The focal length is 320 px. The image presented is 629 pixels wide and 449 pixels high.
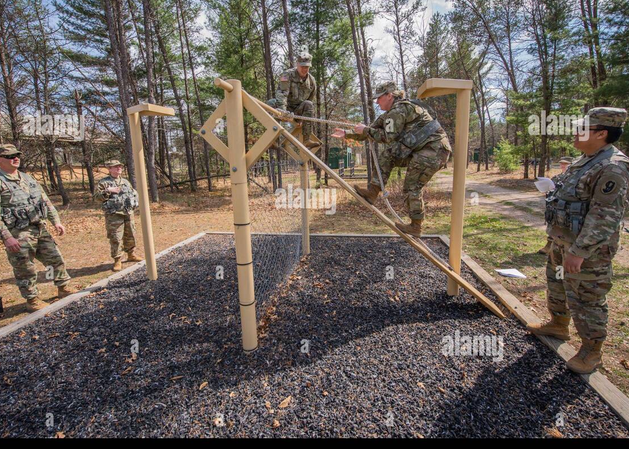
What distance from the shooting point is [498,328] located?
3.34m

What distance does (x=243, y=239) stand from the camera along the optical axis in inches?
110

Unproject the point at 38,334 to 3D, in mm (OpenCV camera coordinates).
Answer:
(-2965, 1185, 3351)

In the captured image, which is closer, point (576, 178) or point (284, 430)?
point (284, 430)

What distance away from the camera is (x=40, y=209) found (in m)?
4.10

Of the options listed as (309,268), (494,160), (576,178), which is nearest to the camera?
(576,178)

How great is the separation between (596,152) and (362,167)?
37.0 metres

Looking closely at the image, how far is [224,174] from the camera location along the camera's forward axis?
70.1 ft

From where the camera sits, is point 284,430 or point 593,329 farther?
point 593,329

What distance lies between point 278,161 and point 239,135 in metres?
2.73

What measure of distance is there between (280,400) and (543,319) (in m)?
3.05

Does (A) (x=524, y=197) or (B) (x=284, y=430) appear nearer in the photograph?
(B) (x=284, y=430)

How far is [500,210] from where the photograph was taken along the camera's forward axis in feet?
34.5

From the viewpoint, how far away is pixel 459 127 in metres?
3.53

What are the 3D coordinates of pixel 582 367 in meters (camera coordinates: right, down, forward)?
(2.16, 1.16, 2.66)

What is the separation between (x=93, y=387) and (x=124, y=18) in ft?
51.6

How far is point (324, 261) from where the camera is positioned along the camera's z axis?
17.4 ft

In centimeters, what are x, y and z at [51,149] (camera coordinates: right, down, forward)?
(-1083, -309, 1290)

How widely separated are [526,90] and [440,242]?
761 inches

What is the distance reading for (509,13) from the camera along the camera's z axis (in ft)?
59.5

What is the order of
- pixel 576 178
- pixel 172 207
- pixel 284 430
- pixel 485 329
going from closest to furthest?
pixel 284 430 → pixel 576 178 → pixel 485 329 → pixel 172 207

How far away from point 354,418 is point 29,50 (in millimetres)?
17479
